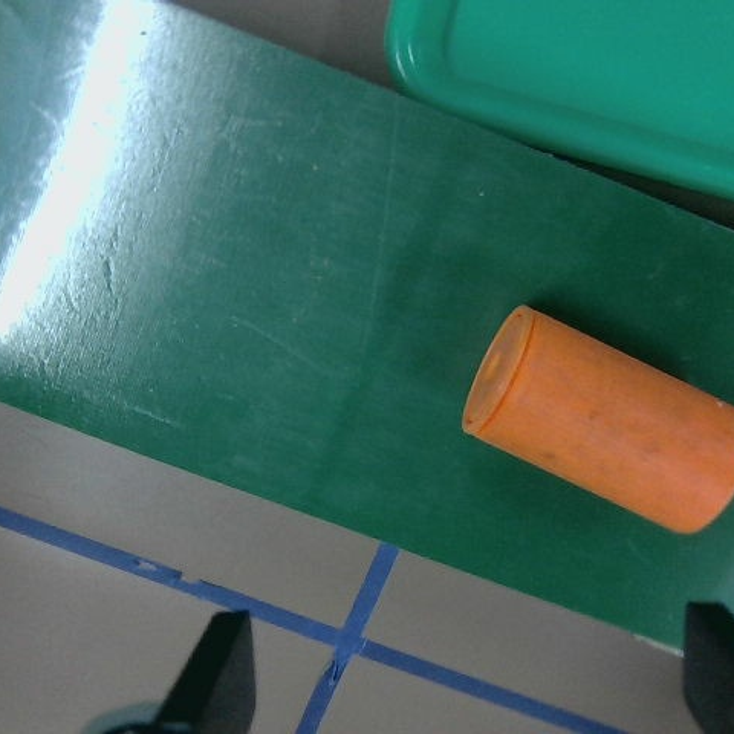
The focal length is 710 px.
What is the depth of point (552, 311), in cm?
24.8
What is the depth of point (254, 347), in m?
0.252
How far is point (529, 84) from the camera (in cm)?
28.9
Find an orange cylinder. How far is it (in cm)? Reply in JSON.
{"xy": [558, 398], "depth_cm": 22.2}
